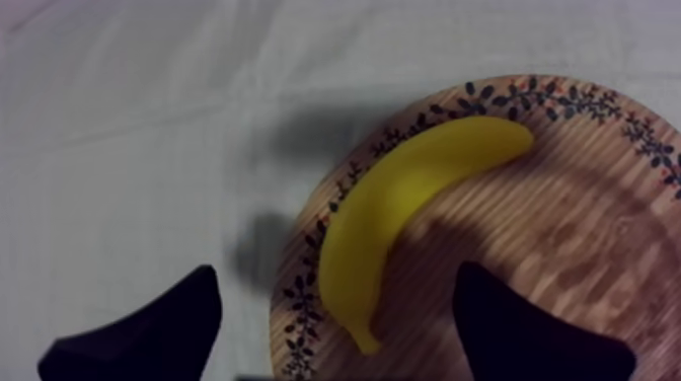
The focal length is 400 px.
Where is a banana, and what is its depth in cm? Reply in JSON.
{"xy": [405, 203], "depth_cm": 18.5}
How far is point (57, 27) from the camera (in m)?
0.352
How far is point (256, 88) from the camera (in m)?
0.259
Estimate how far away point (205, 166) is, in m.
0.267
